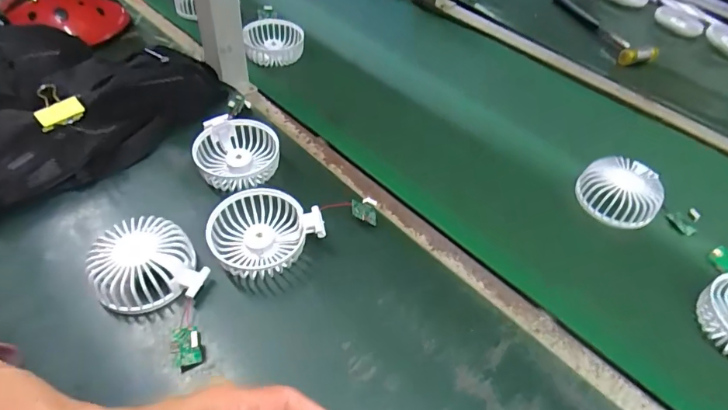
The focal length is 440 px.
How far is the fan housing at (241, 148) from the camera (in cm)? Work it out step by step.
Edges: (191, 152), (280, 152)
Physical size ≈ 9.9 cm
Apparent size = 280 - 191 = 89 px
Depth = focal length × physical size / apparent size = 440 × 9.9 / 89 = 48.9 cm
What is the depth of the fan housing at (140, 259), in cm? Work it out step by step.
Edges: (85, 267), (209, 268)
Physical size ≈ 11.1 cm
Apparent size = √((209 - 85)² + (268 - 267)²) = 124 px
Depth = focal length × physical size / apparent size = 440 × 11.1 / 124 = 39.4 cm
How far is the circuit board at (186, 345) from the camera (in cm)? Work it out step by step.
Edges: (187, 327), (187, 368)
Physical size ≈ 3.4 cm
Apparent size = 368 - 327 = 41 px
Depth = focal length × physical size / apparent size = 440 × 3.4 / 41 = 36.5 cm
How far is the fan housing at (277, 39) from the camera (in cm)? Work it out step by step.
Edges: (243, 41), (304, 41)
Physical size ≈ 9.2 cm
Apparent size = 304 - 243 = 61 px
Depth = focal length × physical size / apparent size = 440 × 9.2 / 61 = 66.4 cm
